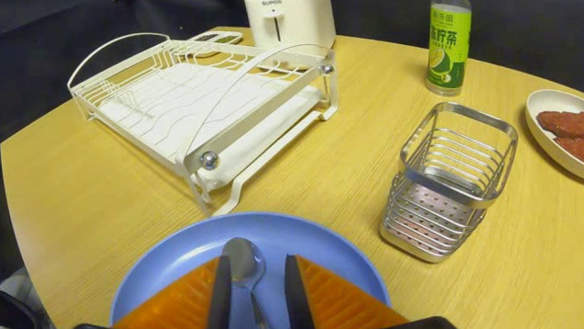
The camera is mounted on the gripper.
Question: Distance of the spot at pixel <301, 285> from camera < 5 centimetres? Write 1 for yes and 0 for no.
Answer: 0

Question: Relative to the camera, is the blue plate near <174, 259> nearer than the green-labelled bottle near <450, 36>? Write 1 for yes and 0 for no.
Answer: 1

Question: Compute the depth of the white toaster near <290, 13> in camera coordinates. Use cm.
Answer: The white toaster near <290, 13> sits 41.2 centimetres from the camera.

Question: How distant is the blue plate near <174, 259> from the white toaster near <290, 13> in cm?
Answer: The actual distance between the white toaster near <290, 13> and the blue plate near <174, 259> is close to 41.7 centimetres.

Question: Pick the farther one: the spot at pixel <422, 60> or the spot at pixel <65, 94>.
Answer: Seen from the camera, of the spot at pixel <422, 60> and the spot at pixel <65, 94> the further one is the spot at pixel <65, 94>.

